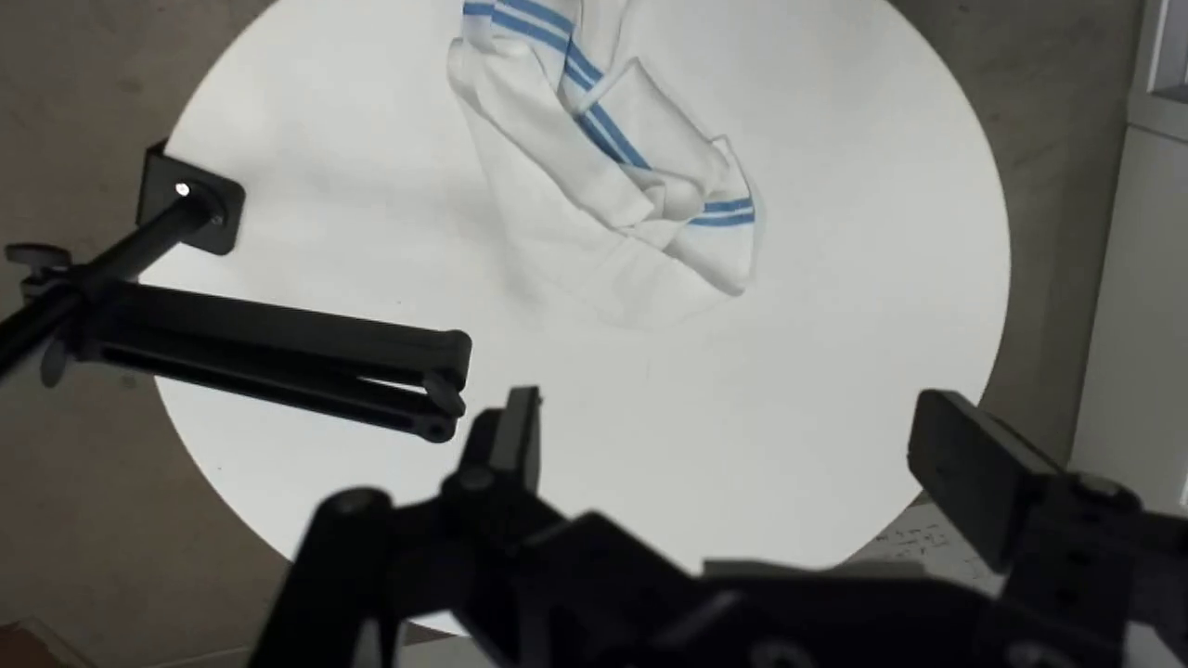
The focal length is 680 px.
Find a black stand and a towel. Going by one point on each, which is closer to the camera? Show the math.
Black stand: at (214, 320), depth: about 47.1 cm
Towel: at (594, 186), depth: about 57.5 cm
Comparison: 47.1 < 57.5
Closer: black stand
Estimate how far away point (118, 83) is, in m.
1.30
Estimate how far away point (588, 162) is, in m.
0.57
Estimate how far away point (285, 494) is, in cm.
82.3
